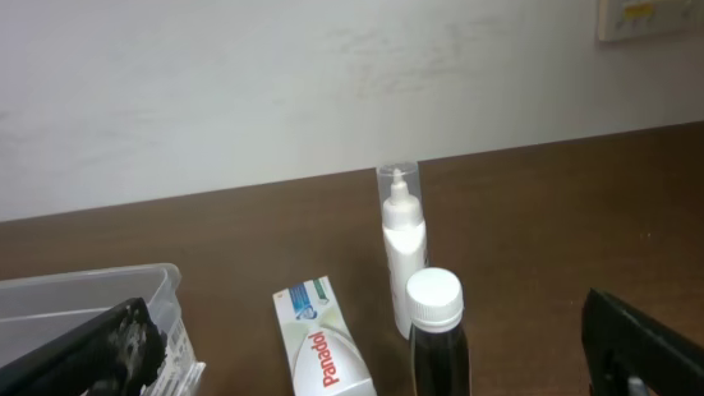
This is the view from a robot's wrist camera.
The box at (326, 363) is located 22.4cm from the end effector's fingertips.
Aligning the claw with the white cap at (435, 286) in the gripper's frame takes 4.5cm right and 7.8cm down.
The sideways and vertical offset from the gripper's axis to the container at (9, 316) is 27.8cm left and 17.6cm down.
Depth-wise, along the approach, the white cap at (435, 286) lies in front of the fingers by 10.3cm.
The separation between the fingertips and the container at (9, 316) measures 37.5cm.
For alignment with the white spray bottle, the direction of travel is right.
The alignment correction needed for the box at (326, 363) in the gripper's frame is 1.8cm left and 17.6cm down.
